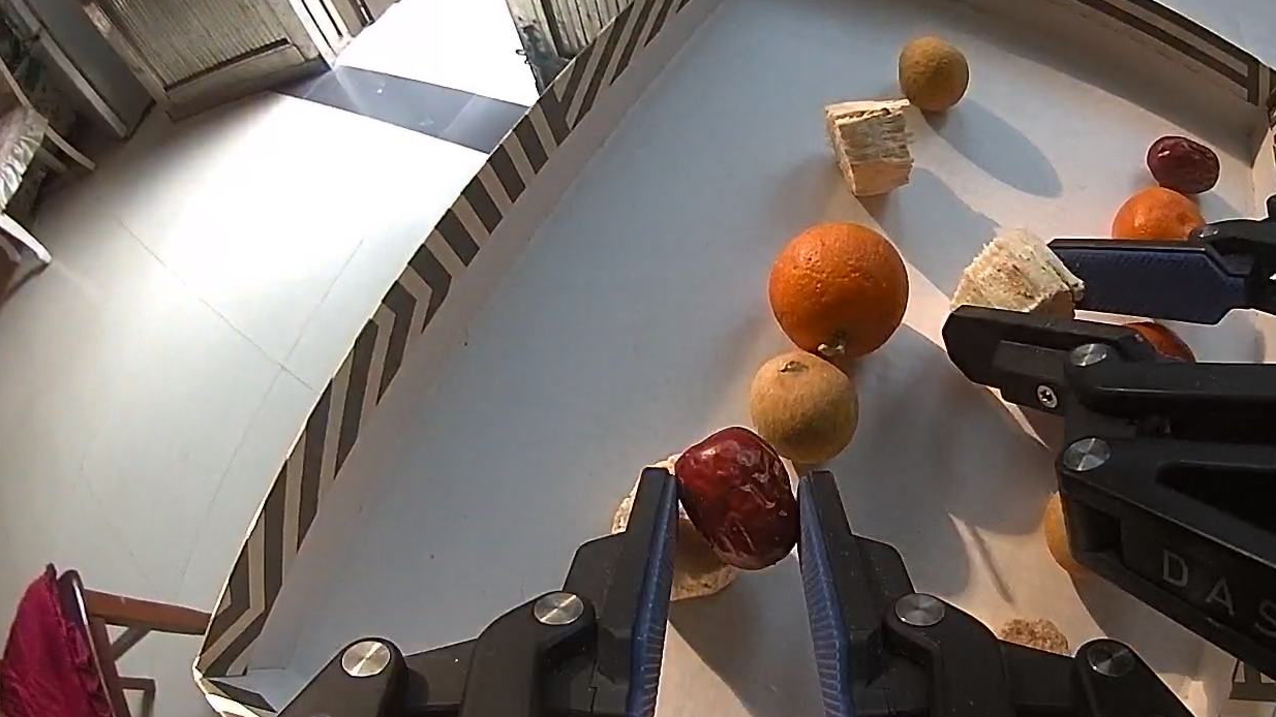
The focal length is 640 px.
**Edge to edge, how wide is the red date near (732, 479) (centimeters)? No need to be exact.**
2 centimeters

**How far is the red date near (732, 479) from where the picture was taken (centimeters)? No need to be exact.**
12 centimeters

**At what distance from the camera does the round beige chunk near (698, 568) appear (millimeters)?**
123 millimeters

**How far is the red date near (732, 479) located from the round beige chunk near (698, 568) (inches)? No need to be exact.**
1 inch

